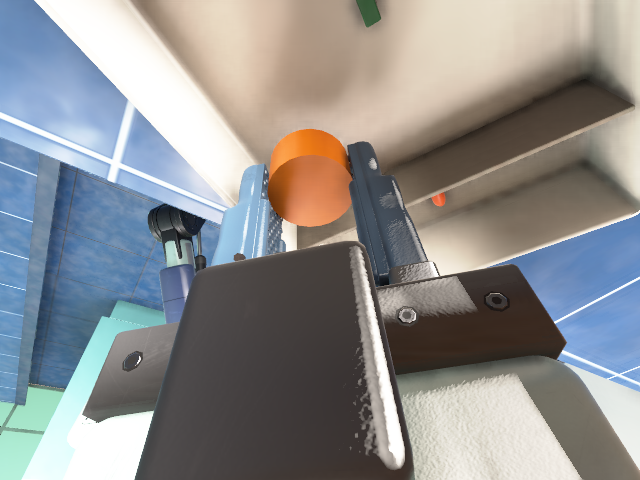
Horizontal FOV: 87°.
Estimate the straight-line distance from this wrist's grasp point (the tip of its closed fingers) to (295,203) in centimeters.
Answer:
2.0

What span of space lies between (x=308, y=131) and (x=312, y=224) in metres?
0.04

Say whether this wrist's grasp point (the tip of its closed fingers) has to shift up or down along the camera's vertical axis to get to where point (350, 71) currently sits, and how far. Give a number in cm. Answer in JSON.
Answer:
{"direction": "up", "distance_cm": 5.3}

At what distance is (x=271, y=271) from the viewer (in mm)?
55

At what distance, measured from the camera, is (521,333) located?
0.06 meters

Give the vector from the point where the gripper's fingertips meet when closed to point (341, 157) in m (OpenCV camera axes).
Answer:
(0.012, -0.005, -0.020)

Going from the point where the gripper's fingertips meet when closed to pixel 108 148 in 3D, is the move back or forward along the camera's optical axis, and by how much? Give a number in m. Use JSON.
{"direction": "forward", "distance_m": 0.028}

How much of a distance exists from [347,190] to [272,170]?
1.24 inches

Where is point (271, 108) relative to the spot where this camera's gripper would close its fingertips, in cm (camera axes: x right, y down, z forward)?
(-2.1, -3.9, 1.5)

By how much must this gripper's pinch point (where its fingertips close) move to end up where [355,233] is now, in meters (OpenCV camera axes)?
(0.028, 0.024, 0.078)

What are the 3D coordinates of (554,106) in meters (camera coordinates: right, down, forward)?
(0.116, -0.066, 0.166)

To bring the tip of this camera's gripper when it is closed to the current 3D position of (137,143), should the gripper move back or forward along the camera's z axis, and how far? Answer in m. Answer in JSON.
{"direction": "forward", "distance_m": 0.027}

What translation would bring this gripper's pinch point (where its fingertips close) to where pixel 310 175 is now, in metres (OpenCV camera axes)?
(0.000, 0.003, -0.023)

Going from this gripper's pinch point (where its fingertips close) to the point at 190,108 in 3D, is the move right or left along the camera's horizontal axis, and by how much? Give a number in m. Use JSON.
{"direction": "left", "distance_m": 0.054}

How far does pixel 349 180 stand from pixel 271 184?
31 mm

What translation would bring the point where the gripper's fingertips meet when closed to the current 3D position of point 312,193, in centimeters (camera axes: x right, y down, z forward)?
(0.0, 0.9, -1.7)

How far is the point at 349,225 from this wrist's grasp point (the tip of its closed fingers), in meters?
0.04

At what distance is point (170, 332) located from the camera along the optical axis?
0.08m

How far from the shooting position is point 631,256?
27.1cm

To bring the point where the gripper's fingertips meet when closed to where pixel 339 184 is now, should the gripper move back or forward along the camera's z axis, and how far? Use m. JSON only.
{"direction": "back", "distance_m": 0.019}
